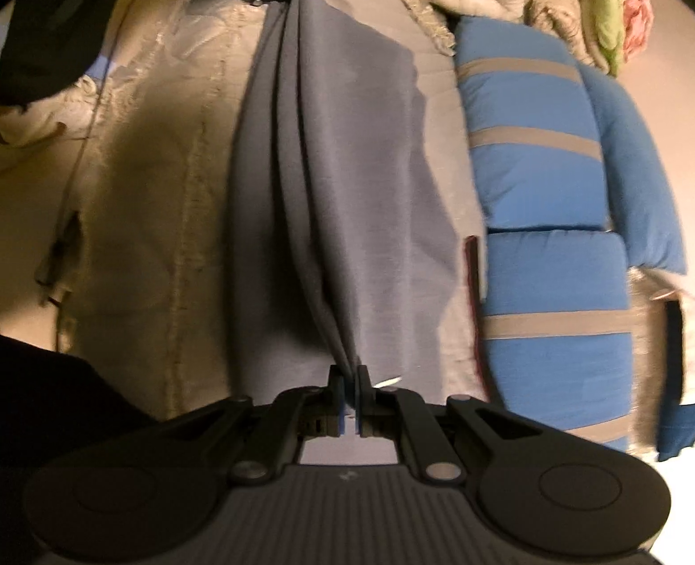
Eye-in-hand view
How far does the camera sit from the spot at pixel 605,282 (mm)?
494
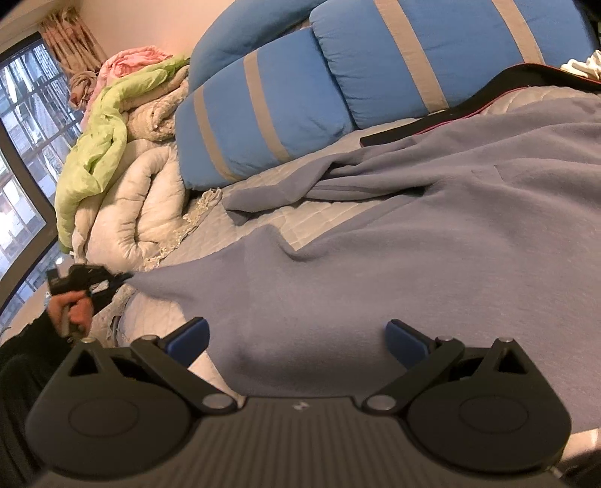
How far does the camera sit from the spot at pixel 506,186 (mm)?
171
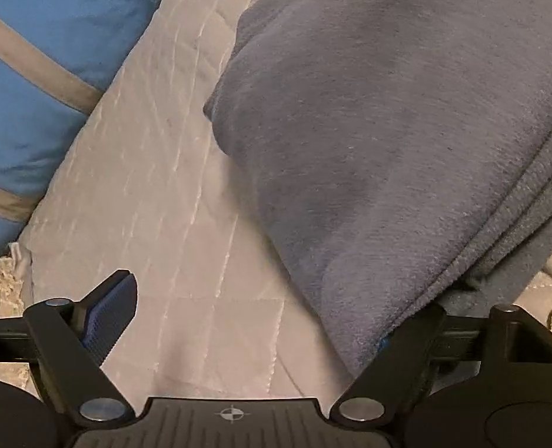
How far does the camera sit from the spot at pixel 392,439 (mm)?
58
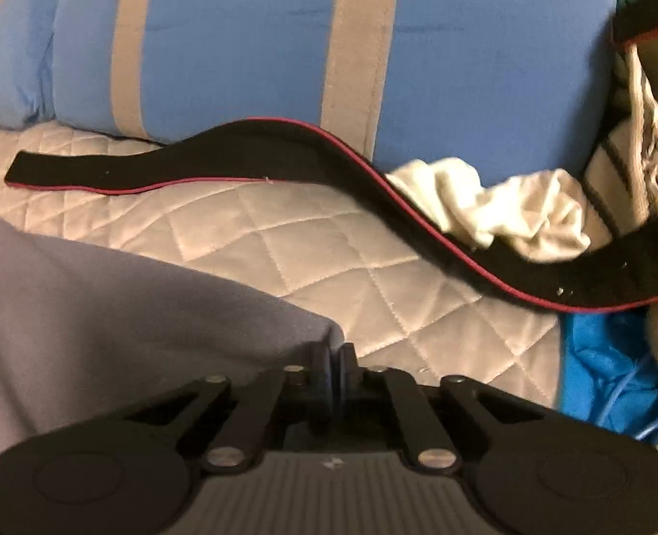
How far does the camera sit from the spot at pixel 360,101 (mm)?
225
